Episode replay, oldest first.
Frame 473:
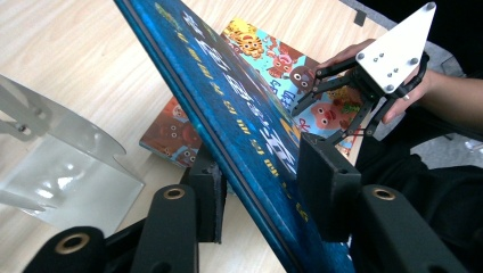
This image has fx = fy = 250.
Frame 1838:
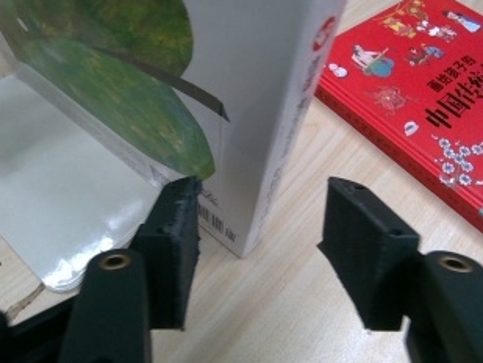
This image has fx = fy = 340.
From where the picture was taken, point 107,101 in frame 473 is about 34.0 cm away.
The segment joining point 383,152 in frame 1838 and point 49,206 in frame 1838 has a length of 18.6 cm.
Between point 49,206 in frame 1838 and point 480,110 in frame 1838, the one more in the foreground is point 49,206 in frame 1838.
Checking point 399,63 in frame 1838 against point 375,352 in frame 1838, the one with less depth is point 375,352 in frame 1838.
